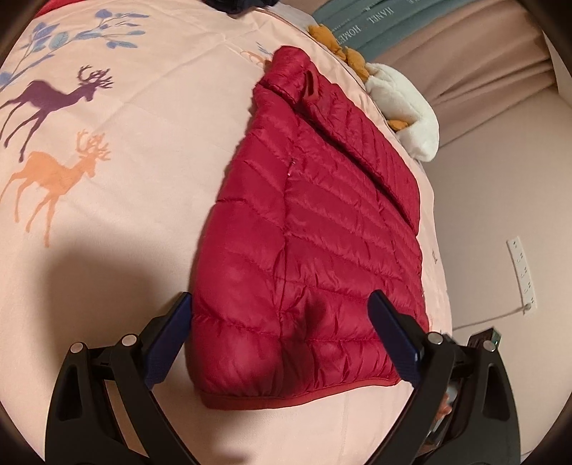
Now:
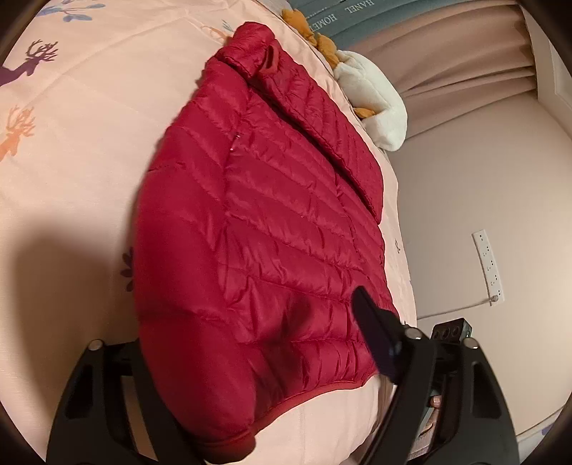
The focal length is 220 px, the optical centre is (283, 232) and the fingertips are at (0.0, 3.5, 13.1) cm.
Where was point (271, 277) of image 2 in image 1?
[326, 286]
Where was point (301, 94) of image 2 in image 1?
[341, 117]
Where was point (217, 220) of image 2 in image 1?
[277, 241]
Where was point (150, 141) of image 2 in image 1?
[220, 167]
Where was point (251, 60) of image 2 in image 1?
[293, 86]
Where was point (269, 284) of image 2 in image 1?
[324, 292]
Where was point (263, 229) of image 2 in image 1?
[320, 244]
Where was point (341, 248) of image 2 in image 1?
[384, 260]
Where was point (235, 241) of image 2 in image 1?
[293, 258]
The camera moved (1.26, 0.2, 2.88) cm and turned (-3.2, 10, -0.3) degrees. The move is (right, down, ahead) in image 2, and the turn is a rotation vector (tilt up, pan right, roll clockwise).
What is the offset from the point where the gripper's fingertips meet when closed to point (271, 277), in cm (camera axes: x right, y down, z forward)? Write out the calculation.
Match in image 1: (326, 286)
Lens distortion: too large to triangulate
Depth by eye ≈ 12.9 cm
Right of the camera = (x − centre x) × depth / focal length = (271 − 283) × 12.9 / 220 = -0.7 cm
Down from the camera = (y − centre y) × depth / focal length = (277 − 232) × 12.9 / 220 = 2.6 cm
Offset = (right, down, depth) − fingertips = (-0.7, 2.6, 12.9) − (0.0, 3.5, 13.1) = (-0.7, -0.9, -0.2) cm
Would closing now pinch that exact spot? yes
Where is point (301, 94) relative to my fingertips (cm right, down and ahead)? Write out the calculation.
Match in image 1: (341, 117)
Lens distortion: too large to triangulate
Depth by eye ≈ 24.8 cm
Right of the camera ≈ 2.3 cm
Down from the camera ≈ -18.1 cm
Offset = (right, down, depth) − fingertips = (2.3, -18.1, 24.8) − (0.0, 3.5, 13.1) = (2.3, -21.6, 11.7) cm
Would closing now pinch that exact spot? no
